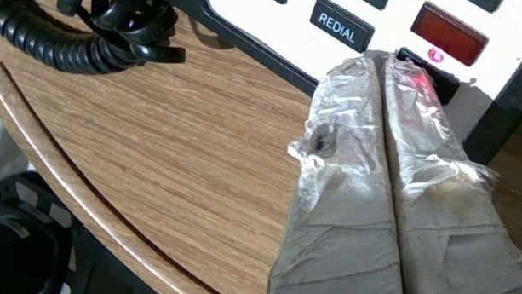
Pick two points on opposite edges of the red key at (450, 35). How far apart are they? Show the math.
True size ≈ 1.4 cm
Edge pixels: (417, 15), (479, 53)
Size in pixels = √((479 - 417)² + (53 - 15)²) = 73 px
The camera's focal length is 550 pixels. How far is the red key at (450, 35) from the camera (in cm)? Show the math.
Depth = focal length × true size / size in pixels = 550 × 1.4 / 73 = 10.5 cm
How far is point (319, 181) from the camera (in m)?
0.090
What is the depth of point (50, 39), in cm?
19.6
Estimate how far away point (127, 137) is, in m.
0.217
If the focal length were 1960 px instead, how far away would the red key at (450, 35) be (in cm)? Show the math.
Depth = focal length × true size / size in pixels = 1960 × 1.4 / 73 = 37.6 cm
